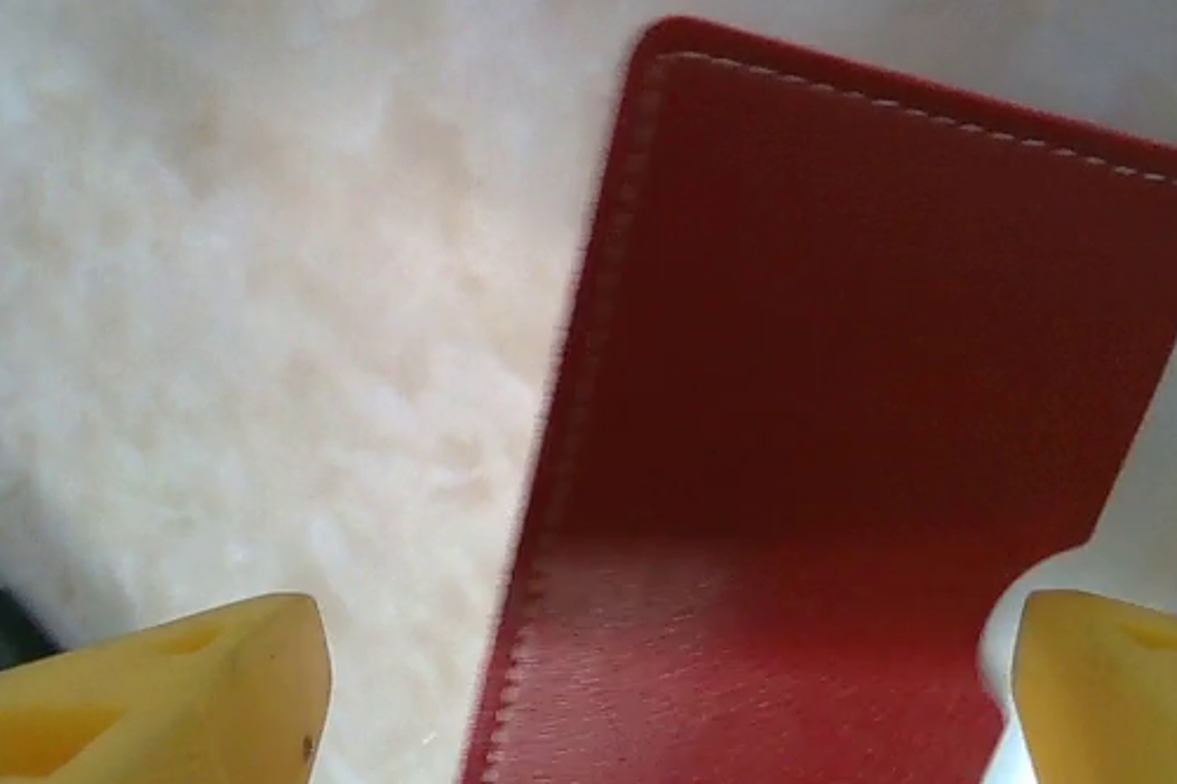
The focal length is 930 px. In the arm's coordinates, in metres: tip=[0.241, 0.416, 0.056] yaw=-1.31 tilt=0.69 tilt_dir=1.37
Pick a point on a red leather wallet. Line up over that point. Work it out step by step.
Red leather wallet: at (882, 303)
Spot straight below the gripper: (712, 608)
Offset right in the picture ≈ 0.015 m
Offset up in the picture ≈ 0.034 m
Picture right, in the arm's axes = (cos(yaw), sin(yaw)) = (cos(-1.31), sin(-1.31)) = (0.258, -0.966)
Picture up, in the arm's axes = (-sin(yaw), cos(yaw)) = (0.966, 0.258)
Move = offset right × picture right + offset up × picture up = 0.015 × (0.258, -0.966) + 0.034 × (0.966, 0.258) = (0.037, -0.006) m
Target = tip + move = (0.241, 0.416) + (0.037, -0.006) = (0.278, 0.410) m
Distance to move = √(0.037² + (-0.006)²) = 0.037 m
Lined up to begin with (within 0.02 m)? 0.037 ≥ 0.02, so no
